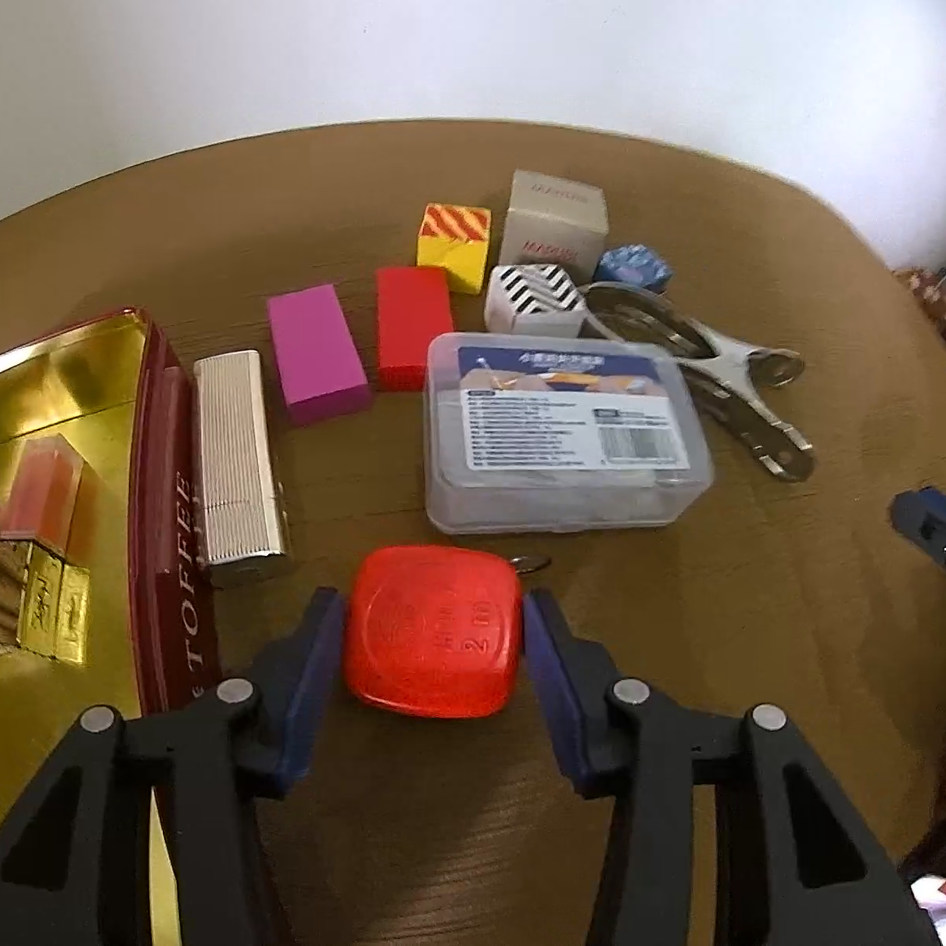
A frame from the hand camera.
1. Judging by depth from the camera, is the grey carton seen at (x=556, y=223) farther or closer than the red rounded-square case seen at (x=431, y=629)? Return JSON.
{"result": "farther"}
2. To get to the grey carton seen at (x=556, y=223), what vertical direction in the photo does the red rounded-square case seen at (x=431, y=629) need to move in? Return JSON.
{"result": "up"}
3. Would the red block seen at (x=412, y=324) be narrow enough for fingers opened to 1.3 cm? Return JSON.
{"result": false}
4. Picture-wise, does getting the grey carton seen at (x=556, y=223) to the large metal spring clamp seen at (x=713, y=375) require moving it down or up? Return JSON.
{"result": "down"}
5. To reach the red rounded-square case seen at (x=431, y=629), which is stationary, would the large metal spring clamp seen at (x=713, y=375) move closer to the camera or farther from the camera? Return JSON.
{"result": "closer"}
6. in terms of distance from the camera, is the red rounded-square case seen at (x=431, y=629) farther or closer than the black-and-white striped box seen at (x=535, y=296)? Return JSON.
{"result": "closer"}
